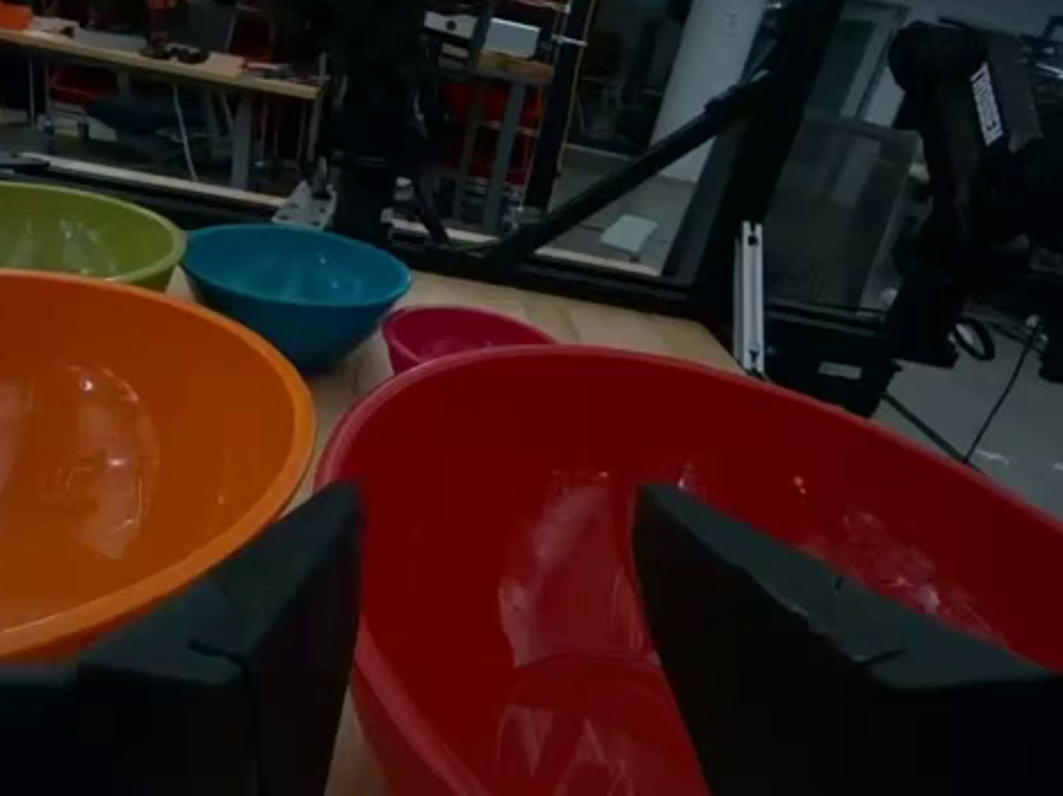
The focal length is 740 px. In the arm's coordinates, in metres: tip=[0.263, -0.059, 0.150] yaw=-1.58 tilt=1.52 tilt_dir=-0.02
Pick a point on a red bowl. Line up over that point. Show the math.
Red bowl: at (808, 496)
Where the gripper would land: (441, 768)
Error right in the picture: about 0.149 m
Error up in the picture: about 0.161 m
Picture right, in the arm's axes = (cos(yaw), sin(yaw)) = (cos(-1.58), sin(-1.58)) = (-0.009, -1.000)
Picture up, in the arm's axes = (-sin(yaw), cos(yaw)) = (1.000, -0.009)
Move = error right * picture right + error up * picture up = 0.149 * (-0.009, -1.000) + 0.161 * (1.000, -0.009) = (0.160, -0.150) m
New position = tip + move = (0.263, -0.059) + (0.160, -0.150) = (0.423, -0.209) m
Length of the move = sqrt(0.160^2 + (-0.150)^2) = 0.219 m
Already lined up (within 0.02 m)? 0.219 >= 0.02, so no
